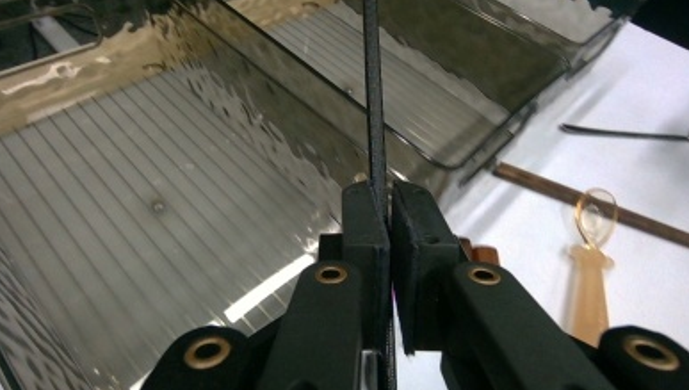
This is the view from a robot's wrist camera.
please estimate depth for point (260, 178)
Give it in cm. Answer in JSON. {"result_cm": 26.0}
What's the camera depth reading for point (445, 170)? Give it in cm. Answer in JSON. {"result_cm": 18.8}
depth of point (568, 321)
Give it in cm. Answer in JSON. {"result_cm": 23.2}
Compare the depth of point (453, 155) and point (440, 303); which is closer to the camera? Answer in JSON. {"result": "point (440, 303)"}
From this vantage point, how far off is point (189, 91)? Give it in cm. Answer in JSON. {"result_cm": 30.0}
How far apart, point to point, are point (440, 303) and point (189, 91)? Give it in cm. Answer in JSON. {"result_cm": 28.1}
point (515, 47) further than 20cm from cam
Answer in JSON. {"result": true}
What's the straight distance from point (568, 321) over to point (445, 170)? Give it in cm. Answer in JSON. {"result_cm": 13.2}
